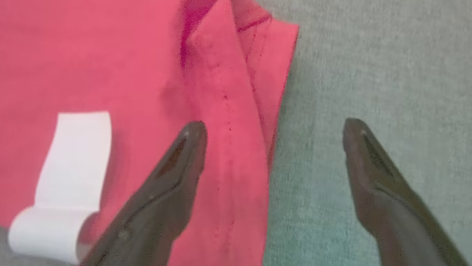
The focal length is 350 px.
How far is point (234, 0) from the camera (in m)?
0.14
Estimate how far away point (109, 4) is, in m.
0.15
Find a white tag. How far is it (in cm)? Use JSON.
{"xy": [45, 229], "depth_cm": 10.7}
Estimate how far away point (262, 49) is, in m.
0.15
